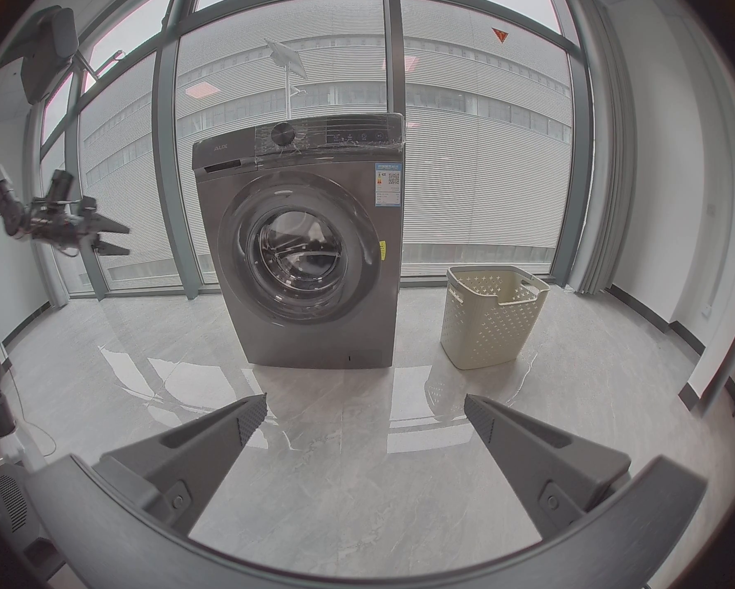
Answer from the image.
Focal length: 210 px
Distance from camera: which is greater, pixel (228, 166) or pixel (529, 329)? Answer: Pixel (529, 329)
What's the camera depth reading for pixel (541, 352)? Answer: 840 mm
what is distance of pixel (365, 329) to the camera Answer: 713 mm
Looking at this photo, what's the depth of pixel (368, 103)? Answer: 945 mm
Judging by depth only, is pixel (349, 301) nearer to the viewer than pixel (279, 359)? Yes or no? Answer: Yes
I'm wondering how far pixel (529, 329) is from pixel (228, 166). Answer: 1163 mm
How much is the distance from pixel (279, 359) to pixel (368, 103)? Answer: 1380 mm
